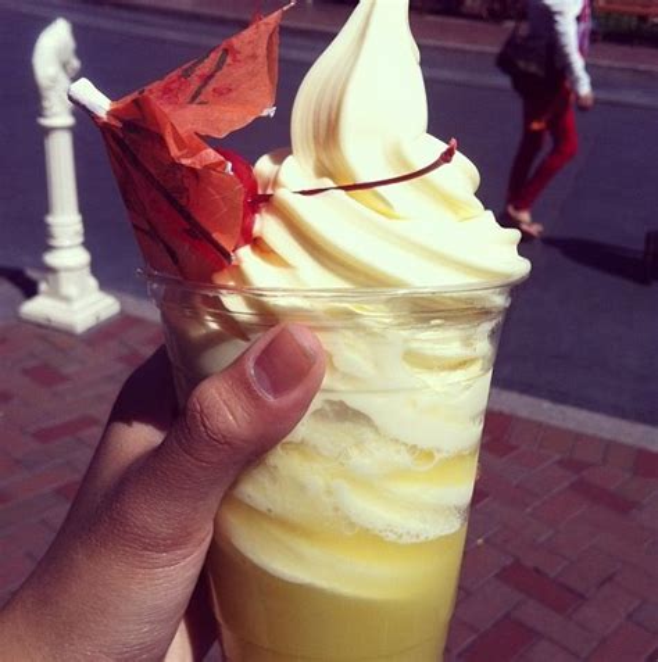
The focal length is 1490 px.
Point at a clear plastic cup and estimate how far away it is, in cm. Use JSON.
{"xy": [349, 468], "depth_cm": 37.5}
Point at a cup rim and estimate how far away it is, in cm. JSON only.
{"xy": [326, 292], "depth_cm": 36.6}
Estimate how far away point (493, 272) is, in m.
0.379
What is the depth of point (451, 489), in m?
0.389
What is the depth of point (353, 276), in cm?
37.3
